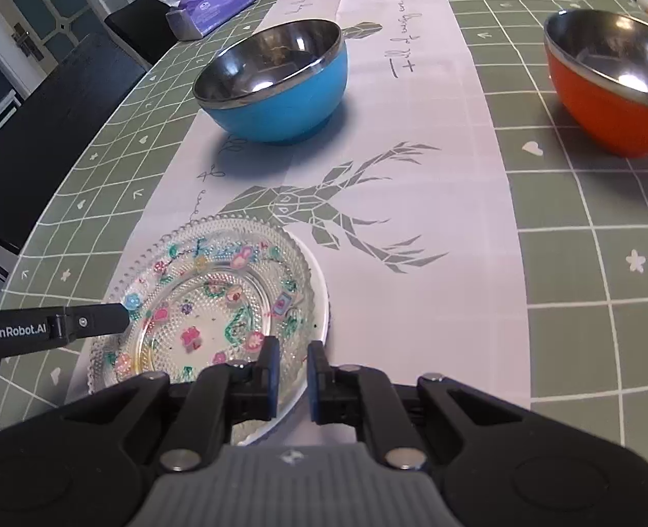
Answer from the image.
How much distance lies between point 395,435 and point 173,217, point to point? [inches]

11.1 inches

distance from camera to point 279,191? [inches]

10.8 inches

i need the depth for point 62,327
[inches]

5.6 inches

